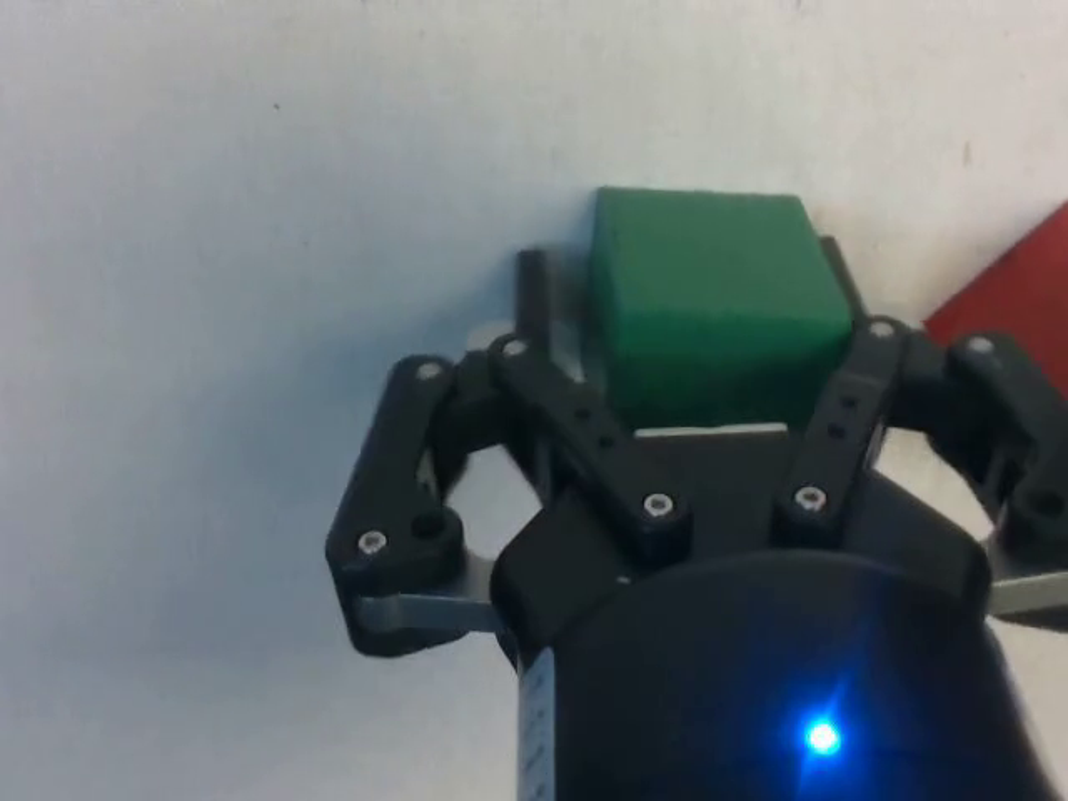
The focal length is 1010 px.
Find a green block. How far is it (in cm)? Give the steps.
Pixel: (721, 309)
Edges: (591, 307), (850, 307)
Apparent size = 850 - 591 = 259 px
Actual size ≈ 5.8 cm
Depth = focal length × actual size / apparent size = 1010 × 5.8 / 259 = 22.6 cm
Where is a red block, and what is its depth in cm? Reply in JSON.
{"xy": [1018, 299], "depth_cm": 25.2}
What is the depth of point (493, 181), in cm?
24.3
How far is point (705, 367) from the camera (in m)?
0.215
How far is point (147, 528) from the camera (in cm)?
31.8
